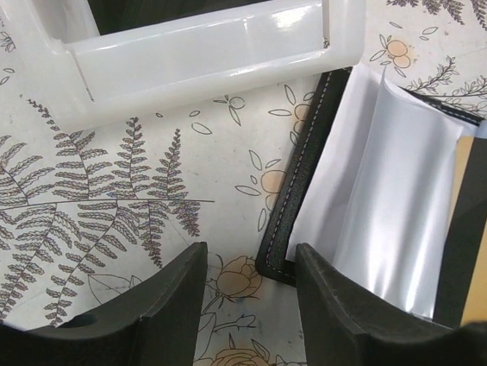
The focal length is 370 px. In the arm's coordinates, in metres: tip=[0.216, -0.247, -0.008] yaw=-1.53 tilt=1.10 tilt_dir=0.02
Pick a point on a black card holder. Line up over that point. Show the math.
Black card holder: pixel (275, 267)
Where the gripper would land: (252, 254)
Error right in the image ~ 0.010 m
Error up in the image ~ -0.004 m
Image right, in the arm's axes = (cos(yaw), sin(yaw)) = (cos(-1.53), sin(-1.53)) = (0.041, -0.999)
Image up, in the arm's axes = (-sin(yaw), cos(yaw)) = (0.999, 0.041)
Move = error right * image right + error up * image up = 0.010 * (0.041, -0.999) + (-0.004) * (0.999, 0.041) = (-0.004, -0.010) m
Goal = tip + move = (0.216, -0.247) + (-0.004, -0.010) = (0.212, -0.257) m
Distance to move = sqrt((-0.004)**2 + (-0.010)**2) = 0.011 m
Lined up before the move (within 0.02 m)? 0.011 < 0.02, so yes
